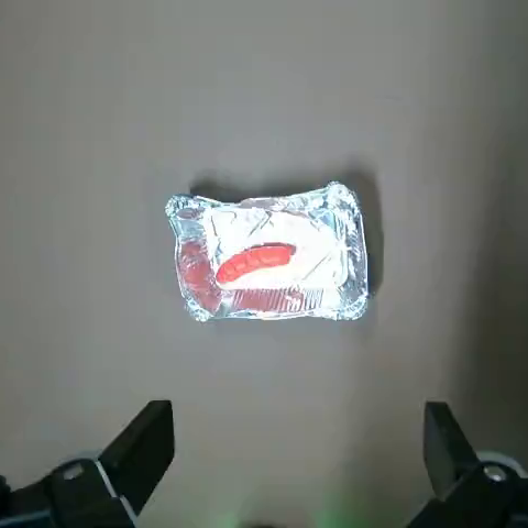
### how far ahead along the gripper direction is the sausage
~37.0cm

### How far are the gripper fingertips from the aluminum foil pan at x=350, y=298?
~34.8cm

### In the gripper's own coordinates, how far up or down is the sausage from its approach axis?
up 1.3cm

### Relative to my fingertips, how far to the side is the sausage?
left 8.0cm

